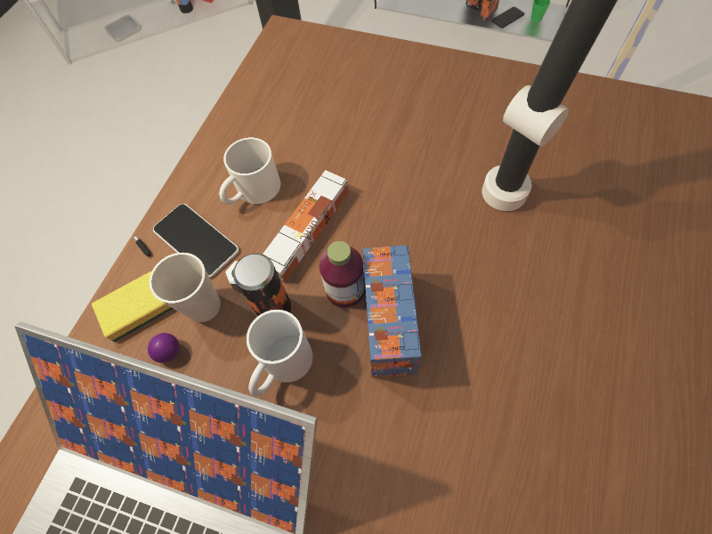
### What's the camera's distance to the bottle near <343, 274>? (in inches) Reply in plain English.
The range from the camera to the bottle near <343, 274> is 24.3 inches.

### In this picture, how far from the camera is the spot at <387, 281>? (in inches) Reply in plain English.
Seen from the camera, the spot at <387, 281> lies at a depth of 24.4 inches.

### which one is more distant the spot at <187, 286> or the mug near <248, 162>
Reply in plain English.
Seen from the camera, of the spot at <187, 286> and the mug near <248, 162> the further one is the mug near <248, 162>.

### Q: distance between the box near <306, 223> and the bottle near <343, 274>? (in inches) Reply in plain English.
Straight-line distance, the box near <306, 223> to the bottle near <343, 274>: 5.8 inches.

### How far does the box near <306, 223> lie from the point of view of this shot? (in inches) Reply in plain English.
The photo places the box near <306, 223> at a depth of 28.7 inches.

